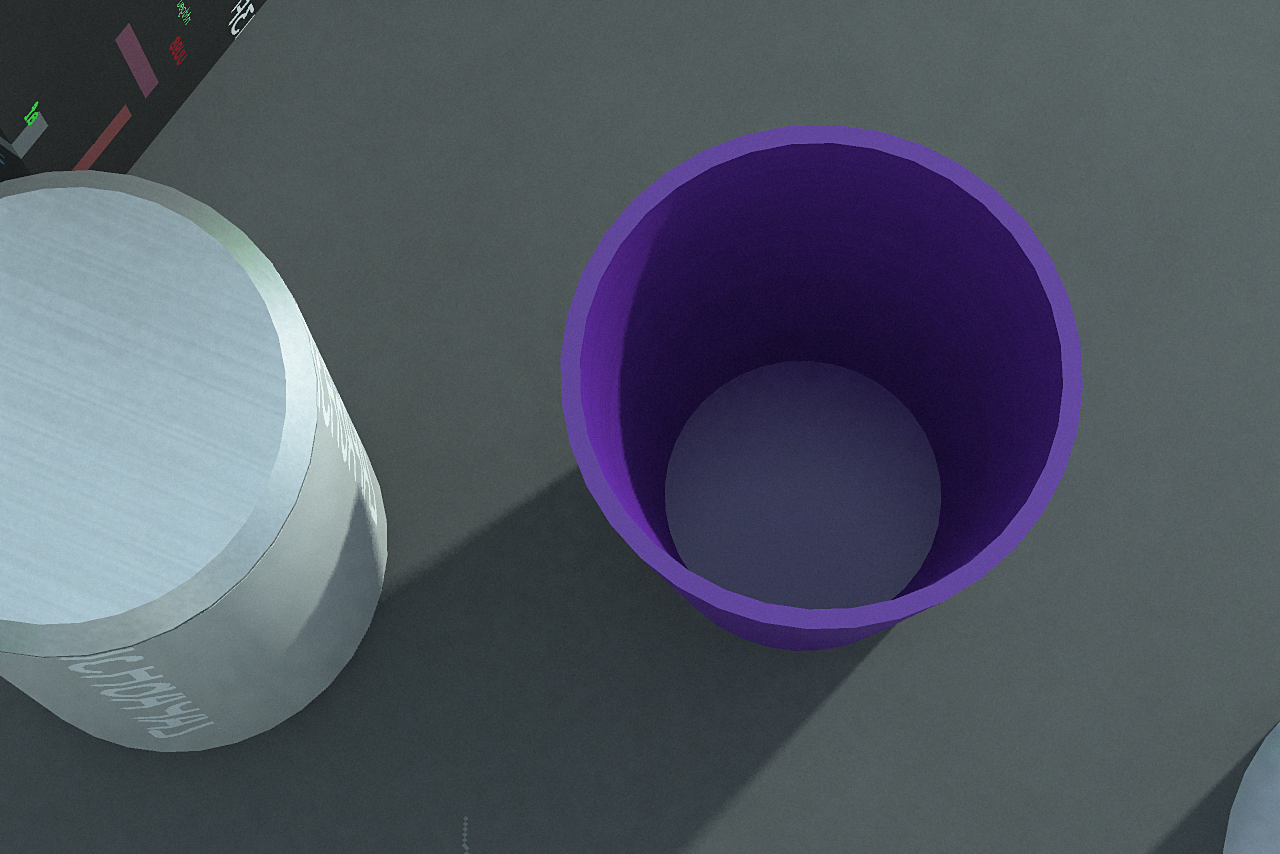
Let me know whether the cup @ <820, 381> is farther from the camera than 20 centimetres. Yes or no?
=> yes
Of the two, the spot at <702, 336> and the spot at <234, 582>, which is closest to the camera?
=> the spot at <234, 582>
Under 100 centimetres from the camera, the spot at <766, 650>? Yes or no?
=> yes
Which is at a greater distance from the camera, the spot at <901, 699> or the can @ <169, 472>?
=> the spot at <901, 699>
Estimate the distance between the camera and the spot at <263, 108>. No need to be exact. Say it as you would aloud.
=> fifty-seven centimetres
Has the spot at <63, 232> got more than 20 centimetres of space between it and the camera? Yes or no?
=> yes
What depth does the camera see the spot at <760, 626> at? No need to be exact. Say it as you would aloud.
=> forty-seven centimetres
